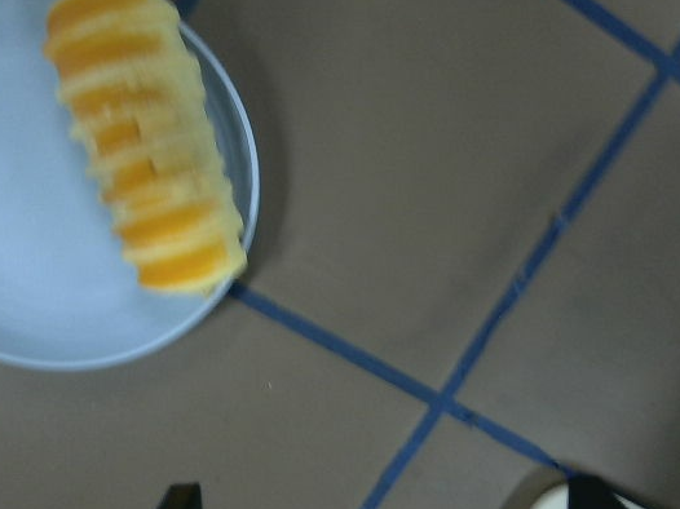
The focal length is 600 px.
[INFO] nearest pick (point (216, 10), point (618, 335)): Point (216, 10)
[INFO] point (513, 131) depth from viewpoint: 341 mm
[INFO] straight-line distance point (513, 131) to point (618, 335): 144 mm
